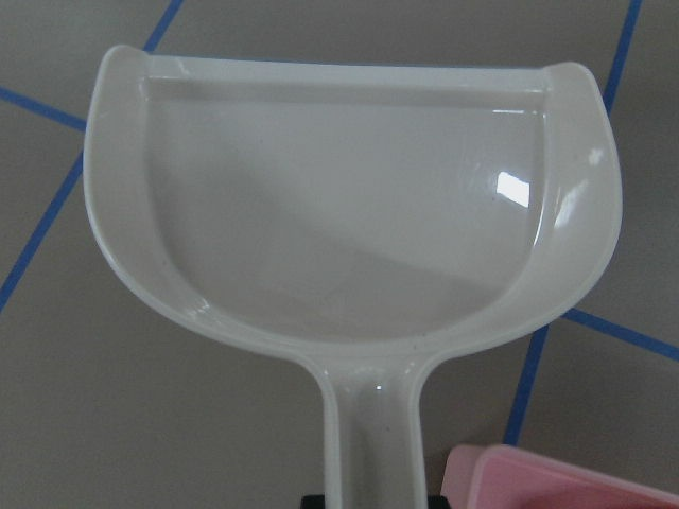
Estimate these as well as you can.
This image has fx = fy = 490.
Q1. The surface at (109, 211) or the surface at (197, 141), which one's closer?
A1. the surface at (109, 211)

Q2. how far away is the surface at (455, 332) from the camera in this shot
A rough figure will do.
A2. 192 millimetres

Q3. From where this photo was taken, how far away is the surface at (557, 80)? A rough figure will do.
A3. 247 millimetres

Q4. How far away from the viewer does the surface at (9, 226) sit? A rough figure will do.
A4. 398 millimetres

Q5. How far is the surface at (197, 141) from the surface at (9, 226)? A rough figure will do.
A5. 260 millimetres

Q6. Is the surface at (481, 103) at less than 600 millimetres from the camera? Yes or no?
A6. yes

